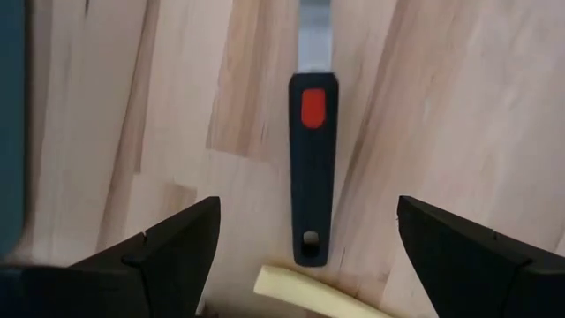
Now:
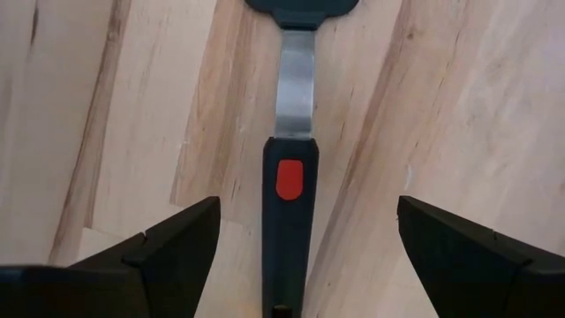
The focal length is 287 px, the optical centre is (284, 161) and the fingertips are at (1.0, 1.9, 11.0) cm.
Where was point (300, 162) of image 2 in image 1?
[322, 89]
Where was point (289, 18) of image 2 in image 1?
out of view
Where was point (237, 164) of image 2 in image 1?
[265, 109]
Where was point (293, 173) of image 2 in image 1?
[316, 101]
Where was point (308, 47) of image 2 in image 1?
out of view
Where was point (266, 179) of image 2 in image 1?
[292, 111]
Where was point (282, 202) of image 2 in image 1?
[308, 130]
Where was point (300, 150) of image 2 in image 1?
[322, 81]
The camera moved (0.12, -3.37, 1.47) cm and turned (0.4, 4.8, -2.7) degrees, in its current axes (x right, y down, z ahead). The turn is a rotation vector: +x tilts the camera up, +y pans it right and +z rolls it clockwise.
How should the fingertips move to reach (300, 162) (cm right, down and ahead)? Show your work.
Match in image 1: (322, 89)
Lens distortion: small
With the camera's turn undone = (322, 89) rotated by (-0.4, -4.8, 2.7) degrees = (301, 93)
Disparity in y = 93 − 162 = -69 px
Pixels from centre = 93 − 161 = -68 px
Depth = (focal length × move down − pixels from centre × move ahead) ÷ disparity = (287 × (-3.37) − (-68) × 1.47) ÷ (-69) = (-967.19 − (-99.96)) ÷ (-69) = -867.23 ÷ (-69) = 12.6 cm
Right of the camera = (x − centre x) × depth ÷ focal length = (300 − 284) × 12.6 ÷ 287 = 0.7 cm
Down from the camera = (y − centre y) × depth ÷ focal length = (162 − 161) × 12.6 ÷ 287 = 0.0 cm
From the fingertips = (right, down, depth) − fingertips = (0.7, 0.0, 12.6) − (1.0, 1.9, 11.0) = (-0.3, -1.9, 1.6) cm
Would the fingertips close on that exact spot? no
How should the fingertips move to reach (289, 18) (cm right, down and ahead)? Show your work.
Match in image 1: out of view, so can't triangulate
Depth by eye ≈ 14.2 cm
Right of the camera = (x − centre x) × depth ÷ focal length = (289 − 284) × 14.2 ÷ 287 = 0.2 cm
Down from the camera = (y − centre y) × depth ÷ focal length = (18 − 161) × 14.2 ÷ 287 = -7.1 cm
From the fingertips = (right, down, depth) − fingertips = (0.2, -7.1, 14.2) − (1.0, 1.9, 11.0) = (-0.8, -9.0, 3.2) cm
Would the fingertips close on that exact spot? no
